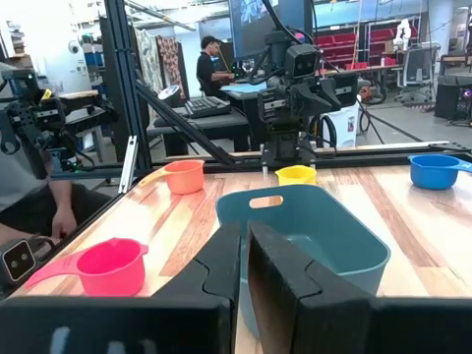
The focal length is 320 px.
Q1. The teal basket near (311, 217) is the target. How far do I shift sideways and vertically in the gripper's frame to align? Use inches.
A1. 4.9 in to the right / 5.9 in down

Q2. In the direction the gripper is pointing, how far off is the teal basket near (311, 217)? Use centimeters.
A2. 29.9 cm

